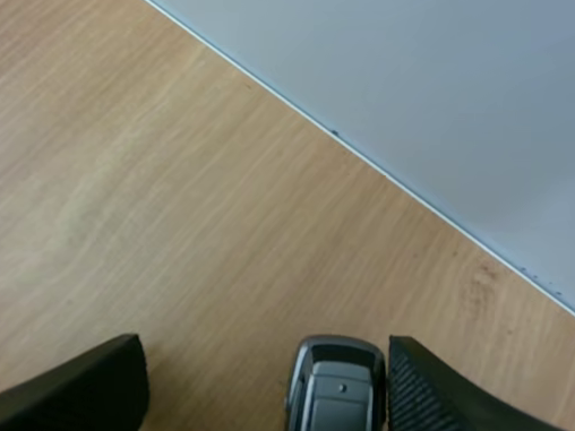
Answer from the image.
Please determine whether point (214, 180) is closer to the camera than the toy car at pixel (334, 422). True or false? False
Please determine whether point (274, 162) is closer to the camera than point (65, 350). True or false? False
Please determine whether point (97, 396) is closer to the camera than point (264, 51). True or false? True
Depth reading at point (391, 225) in cm? 14.8
Say the depth of point (336, 54). Give it in cm. 13.0
